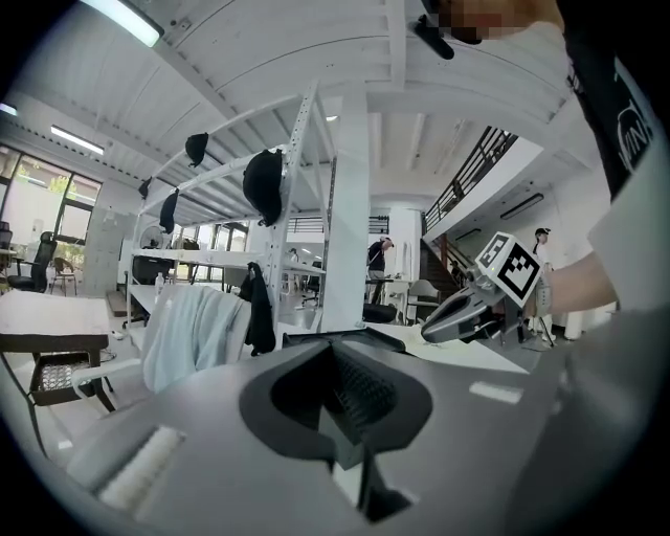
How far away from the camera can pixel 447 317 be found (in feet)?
0.64

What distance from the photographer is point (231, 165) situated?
57.1 centimetres

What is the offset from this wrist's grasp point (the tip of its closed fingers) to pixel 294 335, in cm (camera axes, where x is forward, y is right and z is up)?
(22.7, -8.8, -10.9)

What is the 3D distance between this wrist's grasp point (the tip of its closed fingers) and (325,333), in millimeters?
292

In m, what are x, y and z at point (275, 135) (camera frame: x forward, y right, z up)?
(0.857, -0.363, 0.871)

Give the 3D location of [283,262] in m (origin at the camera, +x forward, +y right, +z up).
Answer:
(0.469, -0.142, 0.007)

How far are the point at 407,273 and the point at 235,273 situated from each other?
2.85 meters

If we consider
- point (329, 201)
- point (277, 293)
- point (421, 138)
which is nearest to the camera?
point (277, 293)

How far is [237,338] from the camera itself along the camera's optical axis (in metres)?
0.35

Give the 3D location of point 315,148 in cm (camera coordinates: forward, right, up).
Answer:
(66.1, -6.9, 56.5)

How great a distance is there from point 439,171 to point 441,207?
1.73 m

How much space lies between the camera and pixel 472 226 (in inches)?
135.62

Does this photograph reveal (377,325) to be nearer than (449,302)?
No

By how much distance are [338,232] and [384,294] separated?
2269mm

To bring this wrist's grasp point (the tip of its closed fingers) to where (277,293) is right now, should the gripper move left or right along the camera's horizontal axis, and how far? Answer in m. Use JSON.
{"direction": "left", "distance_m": 0.164}

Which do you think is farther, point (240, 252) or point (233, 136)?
point (233, 136)

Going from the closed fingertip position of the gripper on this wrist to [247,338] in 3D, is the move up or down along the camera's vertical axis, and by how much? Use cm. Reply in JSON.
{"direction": "down", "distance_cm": 14.4}

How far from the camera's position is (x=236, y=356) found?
33.0cm

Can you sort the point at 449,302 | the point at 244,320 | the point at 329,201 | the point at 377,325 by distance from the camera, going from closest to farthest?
1. the point at 449,302
2. the point at 244,320
3. the point at 377,325
4. the point at 329,201

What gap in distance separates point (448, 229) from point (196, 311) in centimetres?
527.5

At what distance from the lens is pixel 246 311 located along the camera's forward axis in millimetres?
391

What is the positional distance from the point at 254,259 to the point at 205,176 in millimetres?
623

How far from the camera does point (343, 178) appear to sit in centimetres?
92.3

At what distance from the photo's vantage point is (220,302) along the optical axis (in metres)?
0.41

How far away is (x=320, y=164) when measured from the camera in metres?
1.14

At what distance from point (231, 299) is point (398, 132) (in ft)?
20.29
